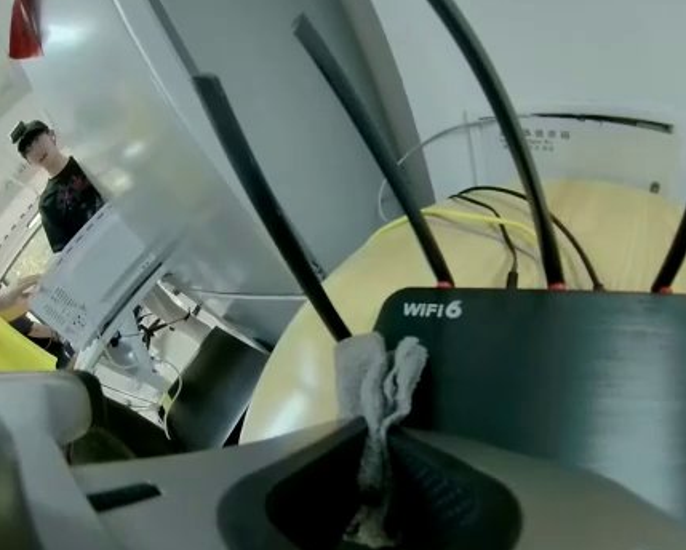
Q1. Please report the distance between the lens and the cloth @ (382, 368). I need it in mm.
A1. 112

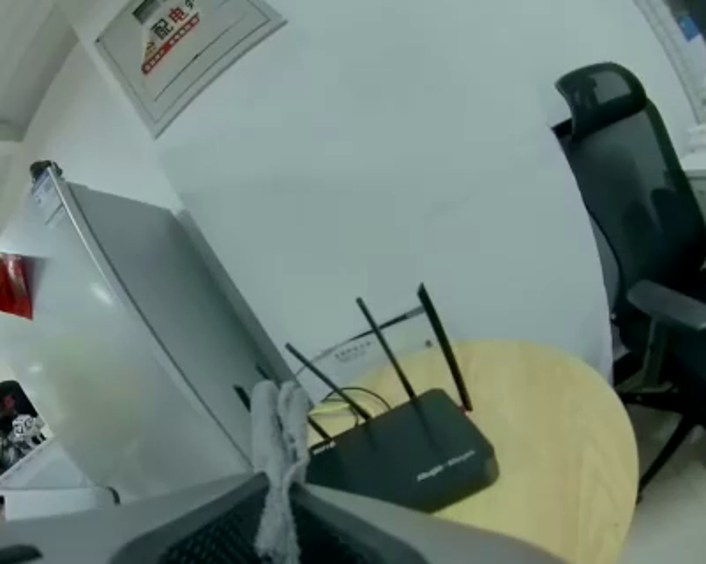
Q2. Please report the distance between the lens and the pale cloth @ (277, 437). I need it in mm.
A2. 97

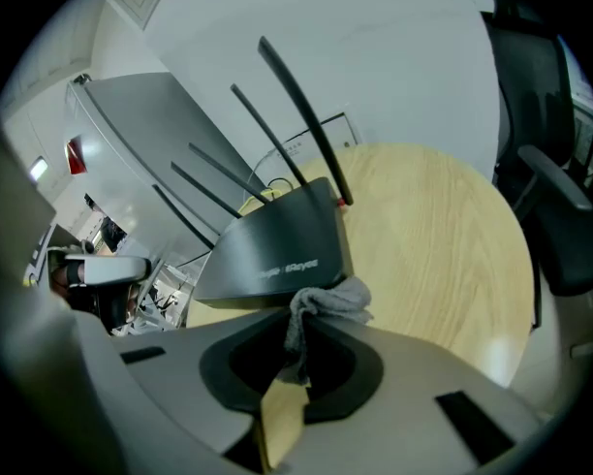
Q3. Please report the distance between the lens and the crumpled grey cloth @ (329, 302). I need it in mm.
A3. 102

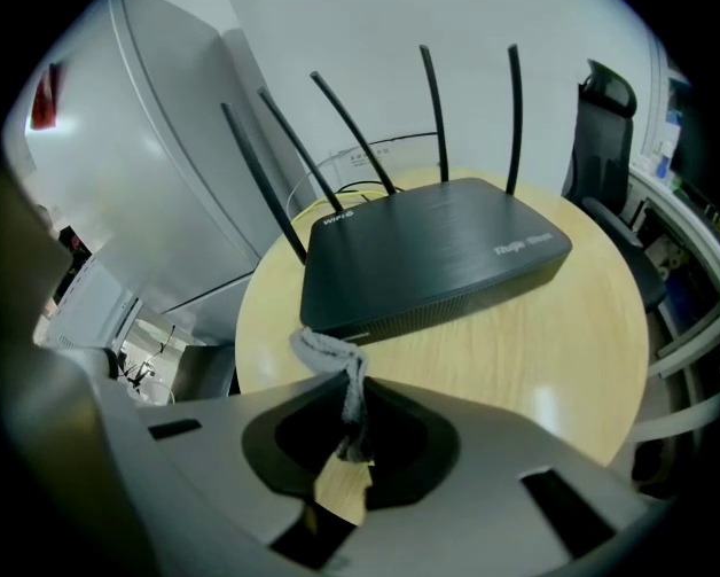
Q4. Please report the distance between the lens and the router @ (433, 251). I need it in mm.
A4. 133

